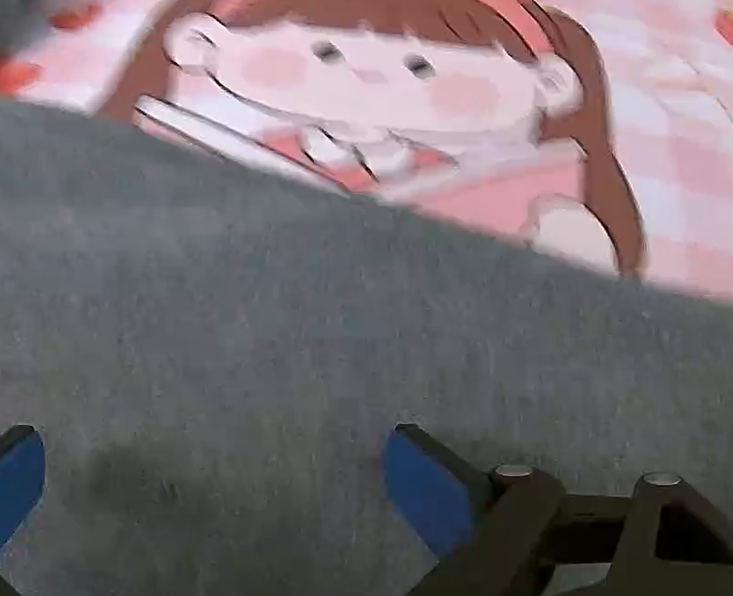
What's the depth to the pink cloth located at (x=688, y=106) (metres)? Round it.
~0.26 m.
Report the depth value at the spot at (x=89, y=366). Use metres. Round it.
~0.15 m.
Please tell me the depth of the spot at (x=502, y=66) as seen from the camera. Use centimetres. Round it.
~26 cm.
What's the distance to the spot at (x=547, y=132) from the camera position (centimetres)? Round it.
~24 cm.
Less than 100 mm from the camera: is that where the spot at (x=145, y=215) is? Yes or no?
No.
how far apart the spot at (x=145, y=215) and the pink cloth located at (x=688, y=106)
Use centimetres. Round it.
~22 cm.
